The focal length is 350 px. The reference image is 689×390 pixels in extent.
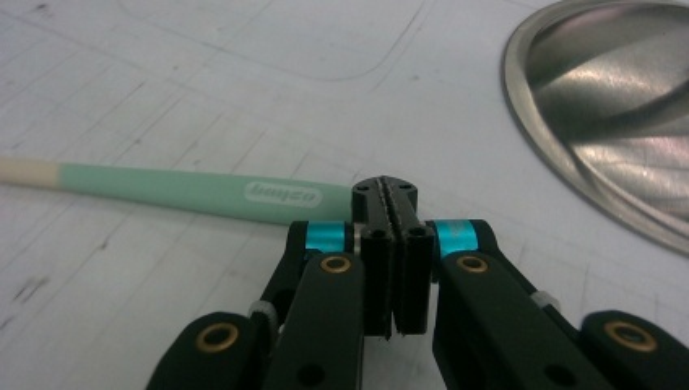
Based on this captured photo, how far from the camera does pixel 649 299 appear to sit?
102mm

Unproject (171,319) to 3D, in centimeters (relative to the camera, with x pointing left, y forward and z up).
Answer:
(4.7, 9.7, -3.4)

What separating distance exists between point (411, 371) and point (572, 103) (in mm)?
116

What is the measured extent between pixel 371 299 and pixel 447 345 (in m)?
0.017

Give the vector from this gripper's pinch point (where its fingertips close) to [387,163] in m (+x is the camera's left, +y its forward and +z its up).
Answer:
(-0.006, 0.012, 0.020)

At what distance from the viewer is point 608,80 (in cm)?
14.0

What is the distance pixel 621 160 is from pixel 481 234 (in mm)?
80

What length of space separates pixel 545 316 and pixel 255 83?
0.129 metres

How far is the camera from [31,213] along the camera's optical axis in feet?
0.368

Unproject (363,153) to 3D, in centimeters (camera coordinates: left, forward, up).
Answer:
(-0.7, 12.7, 1.5)

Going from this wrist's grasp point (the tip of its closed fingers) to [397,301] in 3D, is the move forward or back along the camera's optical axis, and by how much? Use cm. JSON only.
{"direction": "back", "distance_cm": 3.6}

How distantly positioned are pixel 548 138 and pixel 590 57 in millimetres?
52

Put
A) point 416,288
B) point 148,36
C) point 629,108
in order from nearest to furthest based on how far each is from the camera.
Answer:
1. point 416,288
2. point 629,108
3. point 148,36

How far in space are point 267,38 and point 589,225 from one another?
0.147 metres

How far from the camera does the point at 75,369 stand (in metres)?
0.090

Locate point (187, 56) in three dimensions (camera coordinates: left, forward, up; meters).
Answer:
(0.067, 0.152, 0.060)

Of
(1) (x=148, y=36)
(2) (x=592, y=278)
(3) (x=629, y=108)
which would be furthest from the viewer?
(1) (x=148, y=36)

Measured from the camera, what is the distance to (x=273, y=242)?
0.356 feet

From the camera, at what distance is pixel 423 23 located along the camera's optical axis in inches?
6.53

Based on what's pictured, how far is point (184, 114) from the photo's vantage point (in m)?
0.134

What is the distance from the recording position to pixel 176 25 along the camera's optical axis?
16.2 cm

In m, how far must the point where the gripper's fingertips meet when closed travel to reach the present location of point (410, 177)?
0.022

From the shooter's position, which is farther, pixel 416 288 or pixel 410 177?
pixel 410 177

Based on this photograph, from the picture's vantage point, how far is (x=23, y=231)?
0.109 metres

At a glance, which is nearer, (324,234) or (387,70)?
(324,234)

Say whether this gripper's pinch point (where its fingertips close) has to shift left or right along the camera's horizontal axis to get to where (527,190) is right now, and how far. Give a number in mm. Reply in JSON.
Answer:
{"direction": "right", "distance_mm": 54}

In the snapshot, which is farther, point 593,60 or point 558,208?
point 593,60
